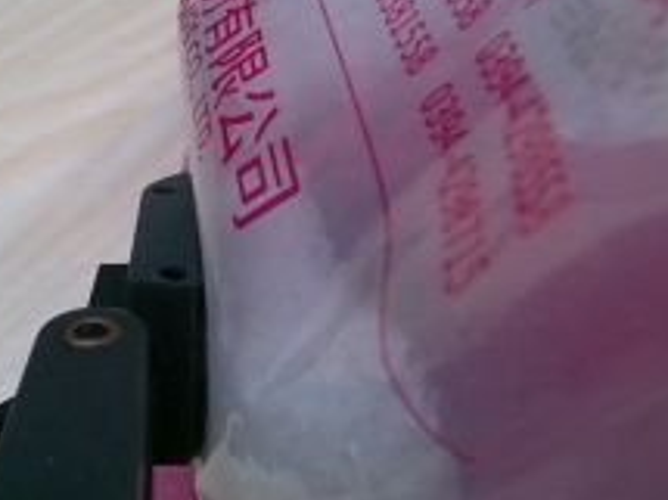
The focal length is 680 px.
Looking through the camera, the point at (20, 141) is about 6.4 inches away.
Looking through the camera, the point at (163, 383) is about 3.2 inches away.
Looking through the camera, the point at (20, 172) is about 6.2 inches away.
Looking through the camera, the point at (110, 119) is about 6.6 inches away.
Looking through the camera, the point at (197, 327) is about 3.3 inches away.
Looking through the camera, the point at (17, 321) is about 5.4 inches away.
